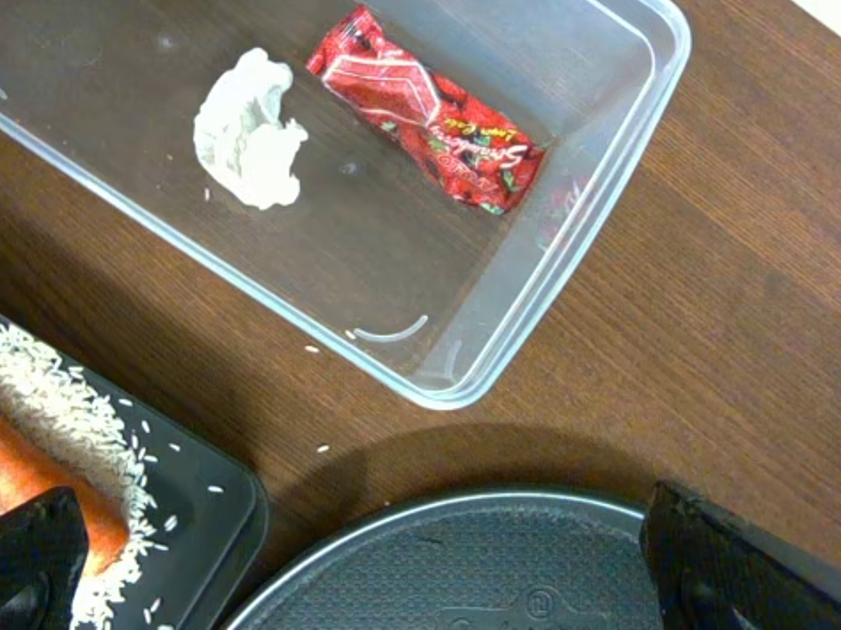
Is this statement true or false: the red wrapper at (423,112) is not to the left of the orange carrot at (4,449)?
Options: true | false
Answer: true
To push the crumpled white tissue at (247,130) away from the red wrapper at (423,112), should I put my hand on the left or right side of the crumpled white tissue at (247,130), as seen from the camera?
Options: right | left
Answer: right
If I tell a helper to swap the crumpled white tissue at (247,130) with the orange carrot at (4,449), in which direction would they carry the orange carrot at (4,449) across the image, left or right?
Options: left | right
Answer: right
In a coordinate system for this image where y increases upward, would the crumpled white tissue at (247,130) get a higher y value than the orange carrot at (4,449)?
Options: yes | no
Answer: yes
